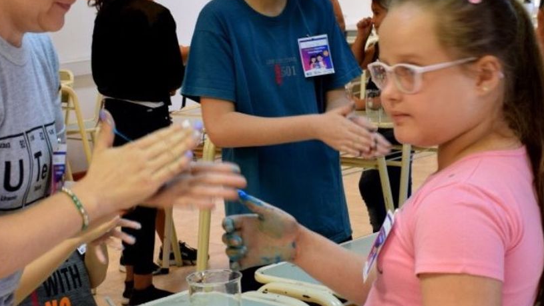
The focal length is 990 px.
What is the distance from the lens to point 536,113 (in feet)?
4.40

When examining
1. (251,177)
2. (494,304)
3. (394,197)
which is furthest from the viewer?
(394,197)

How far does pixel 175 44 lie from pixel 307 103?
7.35 ft

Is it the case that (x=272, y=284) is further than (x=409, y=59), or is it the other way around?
(x=272, y=284)

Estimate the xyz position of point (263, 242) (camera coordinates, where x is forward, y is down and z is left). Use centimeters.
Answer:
(155, 14, 1)

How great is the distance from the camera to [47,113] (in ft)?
4.67

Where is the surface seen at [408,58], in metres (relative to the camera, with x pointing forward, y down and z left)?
(1.31, -0.13, -0.18)

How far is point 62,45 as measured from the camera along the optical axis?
741cm

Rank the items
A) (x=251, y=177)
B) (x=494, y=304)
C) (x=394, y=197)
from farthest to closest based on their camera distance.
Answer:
(x=394, y=197) > (x=251, y=177) > (x=494, y=304)

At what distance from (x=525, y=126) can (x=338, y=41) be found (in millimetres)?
1251

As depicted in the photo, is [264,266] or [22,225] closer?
[22,225]

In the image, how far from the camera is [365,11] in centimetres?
1052

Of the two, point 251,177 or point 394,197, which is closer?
point 251,177

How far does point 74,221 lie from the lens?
47.6 inches

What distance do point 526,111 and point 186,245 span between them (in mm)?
4554

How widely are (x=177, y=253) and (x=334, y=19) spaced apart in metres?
3.05

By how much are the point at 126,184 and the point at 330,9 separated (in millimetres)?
1483

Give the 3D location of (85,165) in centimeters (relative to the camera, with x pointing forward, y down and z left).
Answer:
(733, 9, 139)

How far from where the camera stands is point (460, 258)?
1.16 m

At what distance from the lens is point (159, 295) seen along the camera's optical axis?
4.72 metres

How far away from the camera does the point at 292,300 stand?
227cm

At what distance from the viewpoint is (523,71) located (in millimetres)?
1340

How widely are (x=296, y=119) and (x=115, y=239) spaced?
709mm
